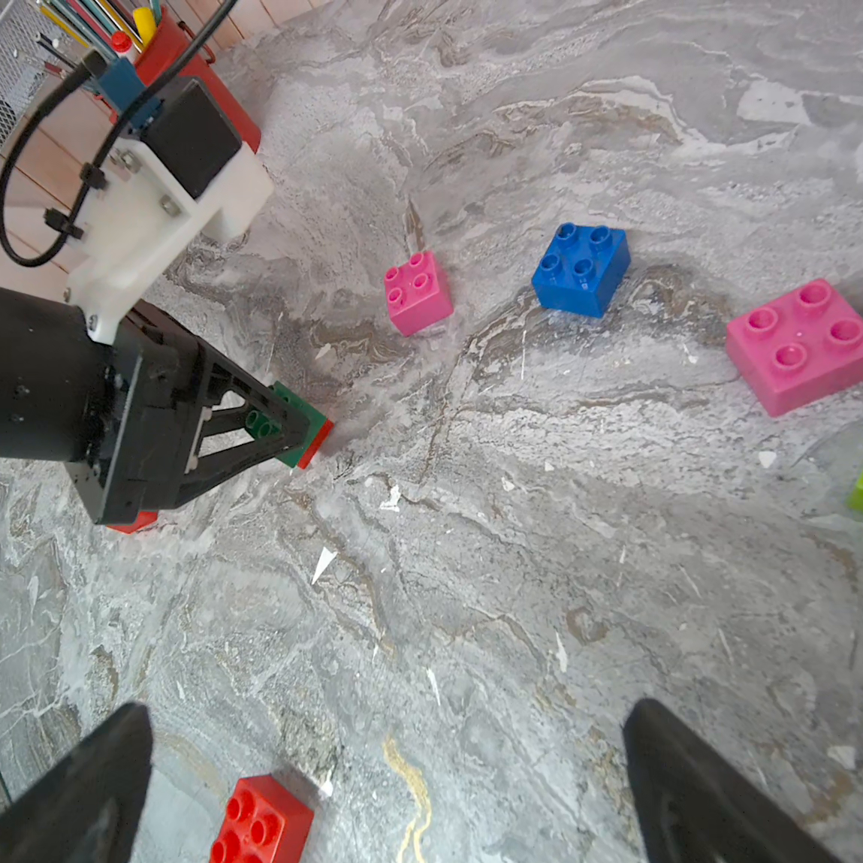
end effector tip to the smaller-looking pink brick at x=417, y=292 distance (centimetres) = 22.5
